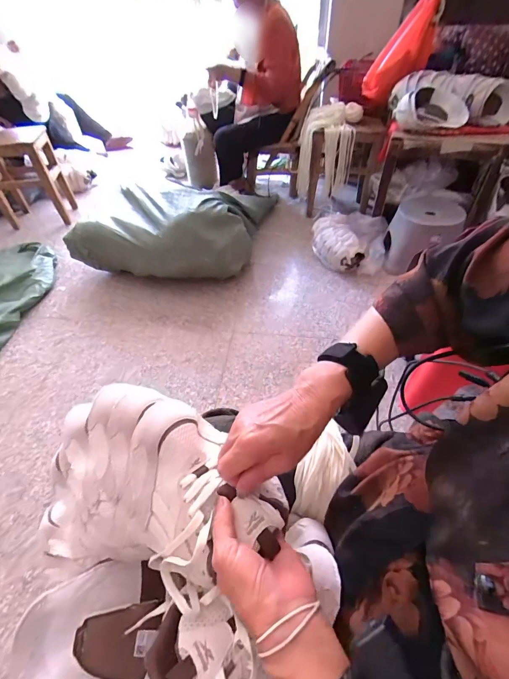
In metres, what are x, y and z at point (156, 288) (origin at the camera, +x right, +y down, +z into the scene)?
(-0.411, -0.212, 1.370)

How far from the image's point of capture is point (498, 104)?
1244mm

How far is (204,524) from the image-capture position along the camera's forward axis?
0.312 meters

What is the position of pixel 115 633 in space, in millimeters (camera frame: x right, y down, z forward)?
(-164, 347, 386)

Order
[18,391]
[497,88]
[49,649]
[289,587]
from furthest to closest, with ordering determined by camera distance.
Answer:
[497,88] > [18,391] > [49,649] > [289,587]

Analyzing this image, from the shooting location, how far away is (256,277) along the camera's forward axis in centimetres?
137.0

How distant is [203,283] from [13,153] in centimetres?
130.1

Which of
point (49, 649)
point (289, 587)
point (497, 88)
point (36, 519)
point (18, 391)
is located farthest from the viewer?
point (497, 88)

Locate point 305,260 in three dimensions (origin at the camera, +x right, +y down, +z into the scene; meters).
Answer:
(0.236, -0.363, 1.495)

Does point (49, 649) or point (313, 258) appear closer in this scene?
point (49, 649)

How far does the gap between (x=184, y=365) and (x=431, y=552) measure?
0.944 meters

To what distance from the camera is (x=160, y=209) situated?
1.246 m

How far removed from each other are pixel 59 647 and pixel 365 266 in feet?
4.586

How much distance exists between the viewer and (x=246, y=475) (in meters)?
0.311

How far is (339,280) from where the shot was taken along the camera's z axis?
54.94 inches

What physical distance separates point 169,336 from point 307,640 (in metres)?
1.057

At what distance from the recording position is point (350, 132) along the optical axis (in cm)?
148.8

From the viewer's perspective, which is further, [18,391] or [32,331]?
[32,331]

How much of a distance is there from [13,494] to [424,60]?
2110mm

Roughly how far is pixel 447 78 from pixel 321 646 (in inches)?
69.87

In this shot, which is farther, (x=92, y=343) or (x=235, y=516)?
(x=92, y=343)

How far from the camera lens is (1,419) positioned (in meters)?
0.994

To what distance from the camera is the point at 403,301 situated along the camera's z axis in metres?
0.337
